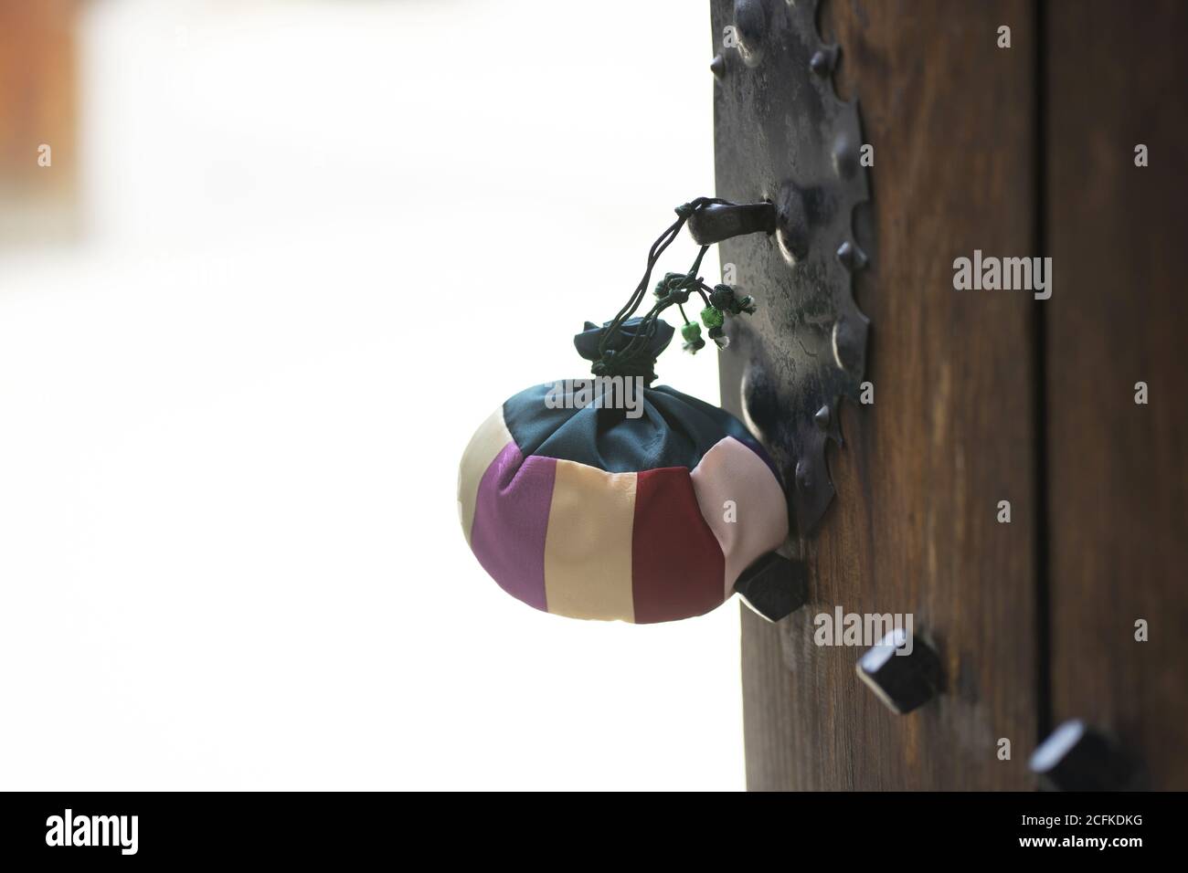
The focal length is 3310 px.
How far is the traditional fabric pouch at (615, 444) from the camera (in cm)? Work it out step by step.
Edges: (682, 204), (682, 620)
Physical span ≈ 14.3 cm
Span in pixels = 620 - 204 = 416 px
Depth = focal length * physical span / span in pixels = 3310 * 14.3 / 416 = 113.8 cm
